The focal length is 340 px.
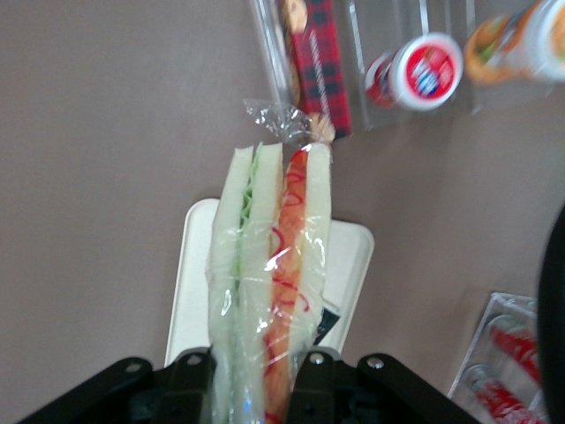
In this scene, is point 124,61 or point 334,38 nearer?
point 334,38

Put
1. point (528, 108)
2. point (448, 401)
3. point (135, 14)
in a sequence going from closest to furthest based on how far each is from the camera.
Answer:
point (448, 401)
point (135, 14)
point (528, 108)

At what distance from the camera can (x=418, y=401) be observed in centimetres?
8.7

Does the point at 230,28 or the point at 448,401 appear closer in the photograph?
the point at 448,401

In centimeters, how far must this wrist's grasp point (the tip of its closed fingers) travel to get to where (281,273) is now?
4.0

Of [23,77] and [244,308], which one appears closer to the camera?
[244,308]

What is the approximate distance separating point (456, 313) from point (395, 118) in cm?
33.4

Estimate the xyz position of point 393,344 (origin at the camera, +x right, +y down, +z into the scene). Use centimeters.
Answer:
(17.5, 21.6, 55.5)

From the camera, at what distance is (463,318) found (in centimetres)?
55.6

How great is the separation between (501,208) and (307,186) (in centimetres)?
46.9

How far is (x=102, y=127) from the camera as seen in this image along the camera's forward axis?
41.3cm

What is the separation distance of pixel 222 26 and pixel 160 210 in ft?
0.791

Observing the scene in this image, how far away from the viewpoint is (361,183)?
470 mm

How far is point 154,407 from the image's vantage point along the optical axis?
79 millimetres

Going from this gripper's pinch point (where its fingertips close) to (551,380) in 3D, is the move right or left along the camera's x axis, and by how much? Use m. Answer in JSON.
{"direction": "right", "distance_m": 0.155}

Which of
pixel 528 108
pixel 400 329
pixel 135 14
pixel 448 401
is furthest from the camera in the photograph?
pixel 400 329

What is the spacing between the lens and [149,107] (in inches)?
16.24

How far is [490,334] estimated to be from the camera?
56.1 cm

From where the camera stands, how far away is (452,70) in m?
0.274

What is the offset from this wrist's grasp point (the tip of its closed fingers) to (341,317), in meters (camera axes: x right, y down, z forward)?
(0.094, 0.109, 0.369)

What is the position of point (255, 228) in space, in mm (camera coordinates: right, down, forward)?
(-13, 7, 144)

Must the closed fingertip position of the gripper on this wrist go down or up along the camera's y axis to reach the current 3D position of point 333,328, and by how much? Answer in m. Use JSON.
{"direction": "down", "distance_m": 0.127}

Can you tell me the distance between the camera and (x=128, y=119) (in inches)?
16.29

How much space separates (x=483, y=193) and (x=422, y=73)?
0.300 m

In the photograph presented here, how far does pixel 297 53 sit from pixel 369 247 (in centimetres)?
29.3

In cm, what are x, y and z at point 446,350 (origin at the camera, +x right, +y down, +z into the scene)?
(27.0, 23.3, 57.0)

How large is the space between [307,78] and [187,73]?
16.8cm
